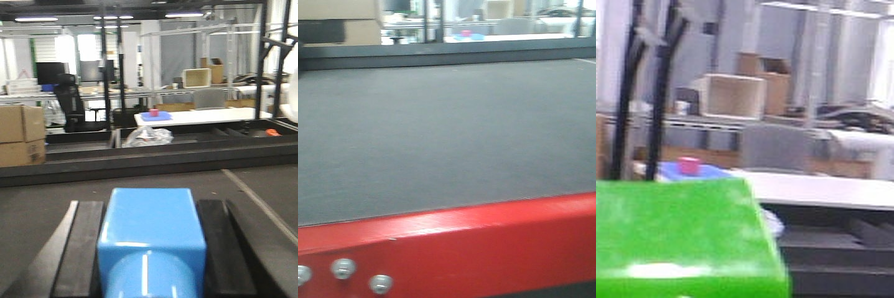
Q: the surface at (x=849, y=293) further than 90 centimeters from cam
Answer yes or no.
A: Yes.
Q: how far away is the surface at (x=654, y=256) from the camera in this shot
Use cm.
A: 10.0 centimeters.
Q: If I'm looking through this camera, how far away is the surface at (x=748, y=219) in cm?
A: 11.3 centimeters.
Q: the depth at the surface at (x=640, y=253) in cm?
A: 10.0 centimeters.
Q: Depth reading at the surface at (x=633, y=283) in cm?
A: 9.4 centimeters.
